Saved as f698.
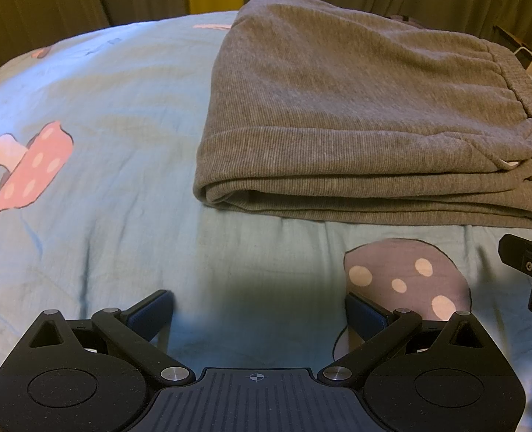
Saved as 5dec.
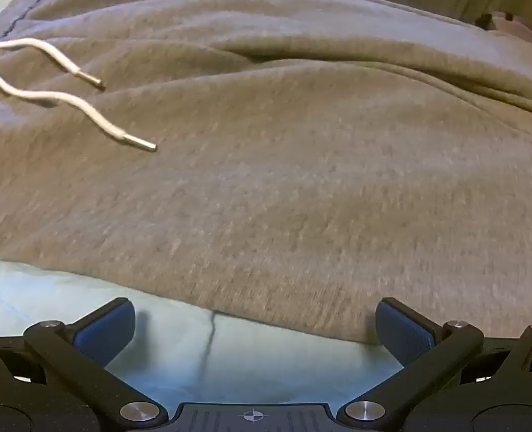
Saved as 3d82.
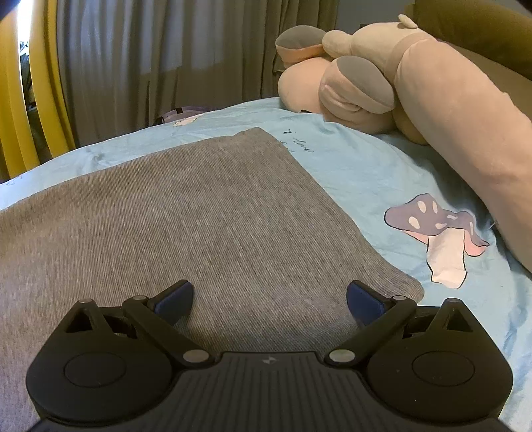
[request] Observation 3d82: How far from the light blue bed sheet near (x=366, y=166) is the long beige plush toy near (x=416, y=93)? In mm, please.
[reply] That's roughly 128 millimeters.
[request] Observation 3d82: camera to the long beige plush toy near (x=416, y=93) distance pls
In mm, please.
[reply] Depth: 252 millimeters.
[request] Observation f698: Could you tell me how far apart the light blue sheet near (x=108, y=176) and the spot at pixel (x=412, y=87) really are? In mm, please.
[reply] approx 265 millimeters
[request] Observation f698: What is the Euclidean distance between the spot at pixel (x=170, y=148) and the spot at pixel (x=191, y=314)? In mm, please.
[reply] Estimated: 125 millimeters.
